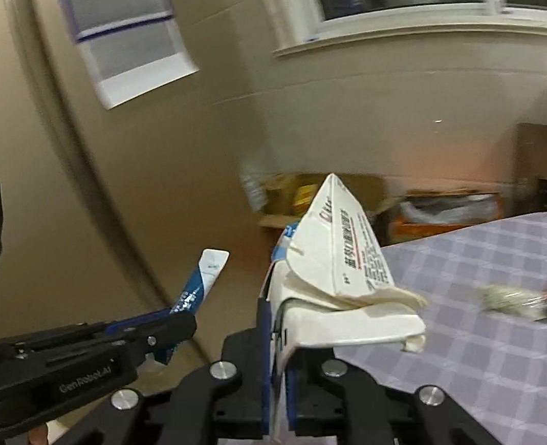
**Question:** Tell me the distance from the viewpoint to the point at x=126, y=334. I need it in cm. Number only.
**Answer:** 14.9

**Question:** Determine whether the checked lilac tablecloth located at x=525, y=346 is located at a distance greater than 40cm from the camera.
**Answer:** no

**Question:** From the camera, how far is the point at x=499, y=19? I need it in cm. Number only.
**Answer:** 62.4

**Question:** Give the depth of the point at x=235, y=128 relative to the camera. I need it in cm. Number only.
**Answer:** 142.0

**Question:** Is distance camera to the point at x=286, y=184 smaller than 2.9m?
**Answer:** yes

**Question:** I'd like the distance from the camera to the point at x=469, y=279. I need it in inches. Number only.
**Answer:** 10.6

